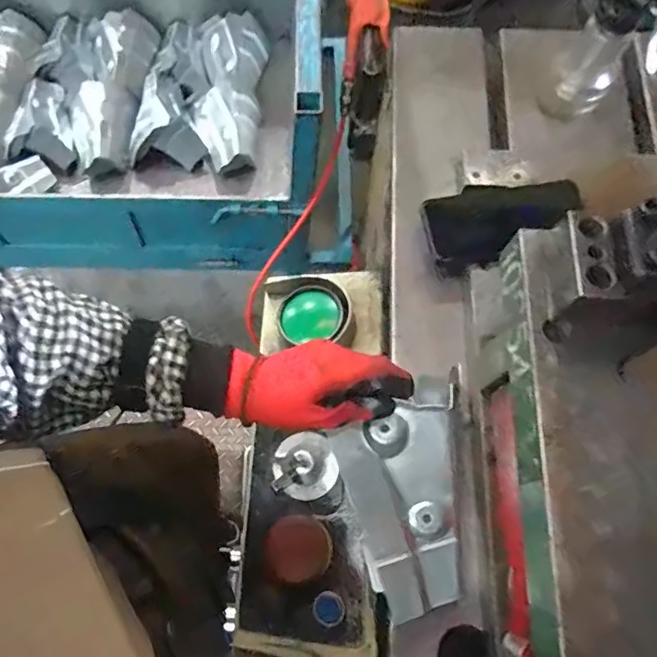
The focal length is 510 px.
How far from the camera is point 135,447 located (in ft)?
1.671

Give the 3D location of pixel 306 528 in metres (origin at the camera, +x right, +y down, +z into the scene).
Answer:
(-0.022, 0.186, 0.462)

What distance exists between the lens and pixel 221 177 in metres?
1.145

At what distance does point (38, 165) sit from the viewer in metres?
1.074

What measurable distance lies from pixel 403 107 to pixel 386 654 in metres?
0.655

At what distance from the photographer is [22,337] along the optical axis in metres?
0.302

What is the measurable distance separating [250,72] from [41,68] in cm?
47.5

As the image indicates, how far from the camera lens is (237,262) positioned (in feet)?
3.537

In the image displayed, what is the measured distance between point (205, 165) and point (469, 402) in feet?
2.826

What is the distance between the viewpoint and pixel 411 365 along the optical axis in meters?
0.536

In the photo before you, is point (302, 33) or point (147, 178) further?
point (147, 178)

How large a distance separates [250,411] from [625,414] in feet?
0.865

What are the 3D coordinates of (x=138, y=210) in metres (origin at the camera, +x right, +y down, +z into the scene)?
(-0.354, -0.217, 0.923)

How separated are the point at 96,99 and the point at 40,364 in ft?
3.474

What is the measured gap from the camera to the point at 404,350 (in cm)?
54.8

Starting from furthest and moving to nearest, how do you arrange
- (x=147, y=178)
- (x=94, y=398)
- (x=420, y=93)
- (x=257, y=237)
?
(x=147, y=178) > (x=257, y=237) > (x=420, y=93) > (x=94, y=398)

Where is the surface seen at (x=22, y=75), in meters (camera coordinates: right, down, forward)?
(-0.688, -0.566, 1.103)

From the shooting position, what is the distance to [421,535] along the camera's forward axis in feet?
1.427

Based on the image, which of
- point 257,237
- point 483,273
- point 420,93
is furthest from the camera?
point 257,237

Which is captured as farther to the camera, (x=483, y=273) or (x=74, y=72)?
(x=74, y=72)

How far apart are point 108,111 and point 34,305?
0.945m

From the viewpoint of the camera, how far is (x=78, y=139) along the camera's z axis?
111.9cm

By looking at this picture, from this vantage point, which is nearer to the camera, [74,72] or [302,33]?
[302,33]
